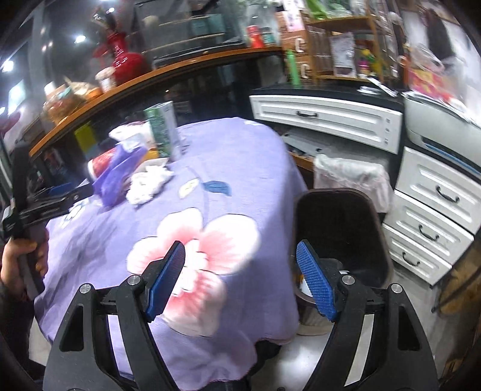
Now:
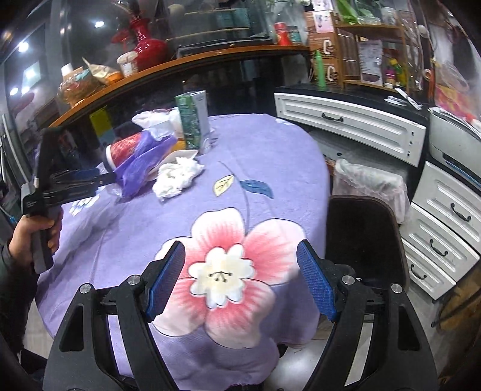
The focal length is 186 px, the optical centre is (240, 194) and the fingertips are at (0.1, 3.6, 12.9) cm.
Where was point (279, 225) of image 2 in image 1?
[232, 219]
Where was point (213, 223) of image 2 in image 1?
[175, 223]
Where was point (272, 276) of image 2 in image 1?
[222, 267]
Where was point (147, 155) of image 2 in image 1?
[121, 166]
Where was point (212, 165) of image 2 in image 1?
[182, 171]
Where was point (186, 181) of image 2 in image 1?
[156, 188]
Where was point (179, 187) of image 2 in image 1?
[150, 193]
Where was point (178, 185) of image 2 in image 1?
[149, 192]
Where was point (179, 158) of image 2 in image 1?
[149, 167]
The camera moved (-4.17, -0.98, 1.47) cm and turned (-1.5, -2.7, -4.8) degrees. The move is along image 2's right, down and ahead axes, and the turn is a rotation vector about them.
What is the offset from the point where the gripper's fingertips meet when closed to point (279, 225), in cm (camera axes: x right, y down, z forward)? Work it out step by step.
Same point in image 1: (232, 219)
Lens distortion: small
Without the rotation = (232, 219) rotated by (1.5, 2.7, 4.8) degrees = (239, 214)
Disparity in x = 239 − 279 = -40 px
Pixels from centre = 239 − 240 = -1 px
Depth = (focal length × move right − pixels from centre × move ahead) / disparity = (186 × (-4.17) − (-1) × 1.47) / (-40) = (-775.62 − (-1.47)) / (-40) = -774.15 / (-40) = 19.4 cm
Right of the camera = (x − centre x) × depth / focal length = (279 − 240) × 19.4 / 186 = 4.1 cm
Down from the camera = (y − centre y) × depth / focal length = (225 − 194) × 19.4 / 186 = 3.2 cm
Offset = (right, down, depth) − fingertips = (4.1, 3.2, 19.4) − (0.1, 3.6, 12.9) = (4.0, -0.4, 6.5) cm
Between the fingers? no
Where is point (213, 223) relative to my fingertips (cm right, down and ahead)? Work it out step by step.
Same point in image 1: (175, 223)
Lens distortion: too large to triangulate
Depth by eye ≈ 21.3 cm
Right of the camera = (x − centre x) × depth / focal length = (213 − 240) × 21.3 / 186 = -3.1 cm
Down from the camera = (y − centre y) × depth / focal length = (223 − 194) × 21.3 / 186 = 3.3 cm
Offset = (right, down, depth) − fingertips = (-3.1, 3.3, 21.3) − (0.1, 3.6, 12.9) = (-3.2, -0.3, 8.4) cm
Between the fingers? no
